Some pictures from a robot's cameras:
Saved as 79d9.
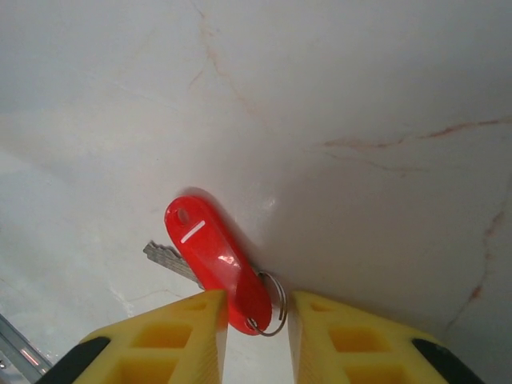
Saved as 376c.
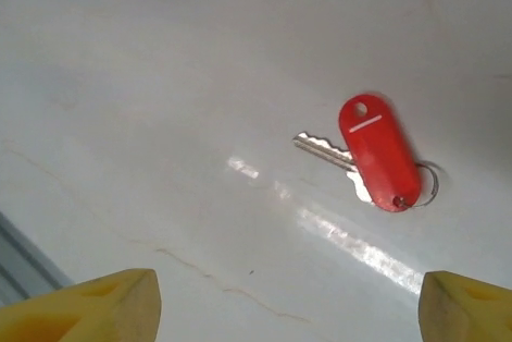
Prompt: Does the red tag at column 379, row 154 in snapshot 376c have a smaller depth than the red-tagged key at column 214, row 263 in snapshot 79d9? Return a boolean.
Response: false

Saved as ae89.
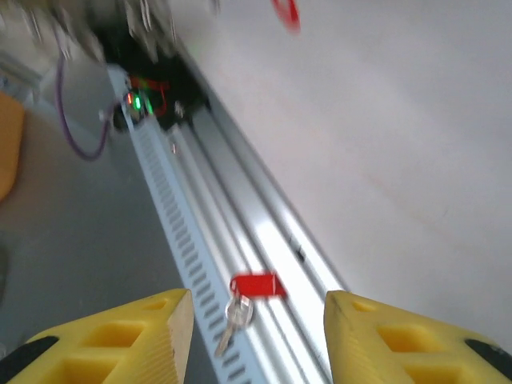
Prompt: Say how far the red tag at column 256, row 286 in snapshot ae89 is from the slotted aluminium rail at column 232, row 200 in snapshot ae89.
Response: ~8.8 centimeters

